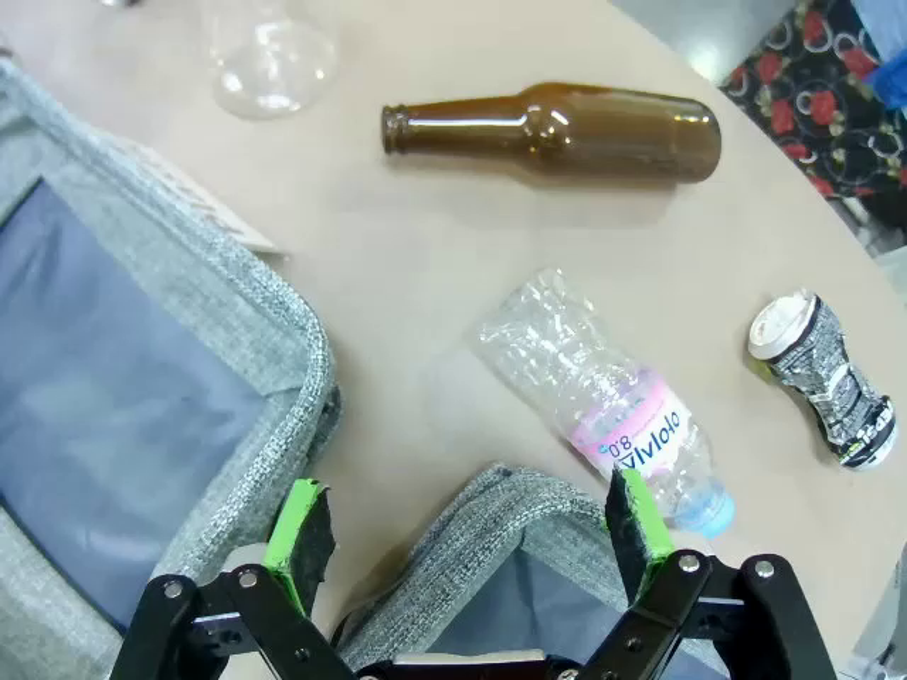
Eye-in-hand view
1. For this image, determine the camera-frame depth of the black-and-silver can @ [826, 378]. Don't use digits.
twenty-six centimetres
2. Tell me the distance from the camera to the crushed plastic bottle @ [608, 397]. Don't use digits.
twenty-three centimetres
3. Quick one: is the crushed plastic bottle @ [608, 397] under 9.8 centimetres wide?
yes
